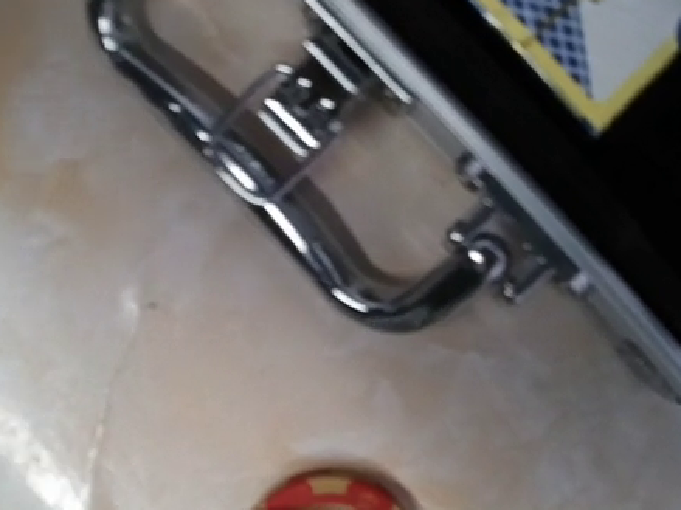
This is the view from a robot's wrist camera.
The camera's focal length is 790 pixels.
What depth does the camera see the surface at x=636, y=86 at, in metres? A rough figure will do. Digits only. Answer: 0.15
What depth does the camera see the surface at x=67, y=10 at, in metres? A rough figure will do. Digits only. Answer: 0.17
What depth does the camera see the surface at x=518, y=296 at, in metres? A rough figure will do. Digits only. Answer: 0.15
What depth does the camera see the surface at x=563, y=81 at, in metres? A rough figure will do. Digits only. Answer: 0.15
